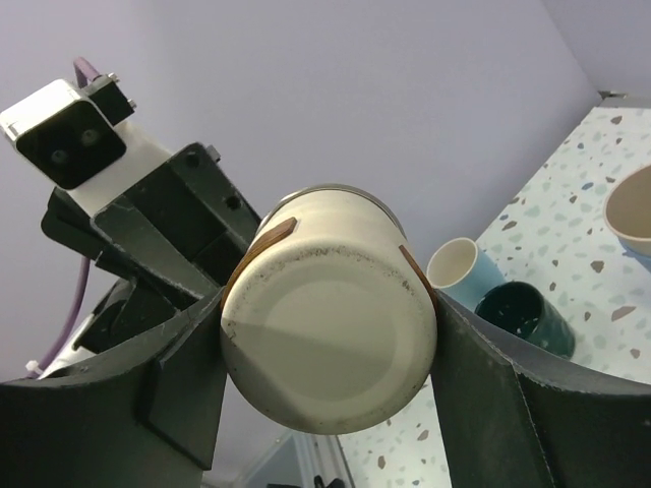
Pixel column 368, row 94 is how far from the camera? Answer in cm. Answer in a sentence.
The camera is 60.3 cm from pixel column 368, row 94.
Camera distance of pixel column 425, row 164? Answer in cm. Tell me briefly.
Around 66.5 cm.
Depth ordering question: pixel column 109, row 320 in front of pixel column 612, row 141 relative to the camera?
yes
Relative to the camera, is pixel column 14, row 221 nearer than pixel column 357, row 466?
yes
